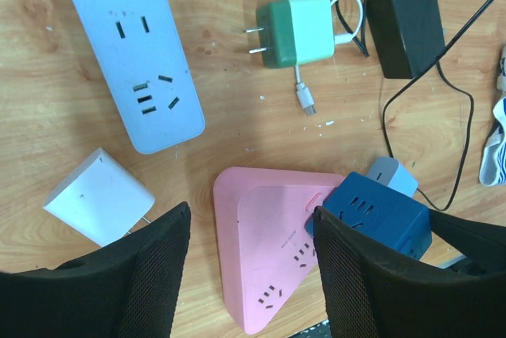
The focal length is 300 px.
- If the green charger and the light blue power strip got mixed up and traded places, where would the light blue power strip sit relative to the green charger afterward, right or left?
1. left
2. right
- 2. right
- To push the green charger away from the light blue power strip, should I put my hand on the right or left side of the green charger, as seen from the camera?
1. left
2. right
- 1. left
- Seen from the camera, does reaching the cube at (377, 215) from its left put the hand between the white charger plug and the cube at (377, 215)?
1. no
2. yes
- 2. yes
- Starting at the cube at (377, 215) in the picture, which horizontal direction leads away from the white charger plug, right or left?
1. left
2. right
- 2. right
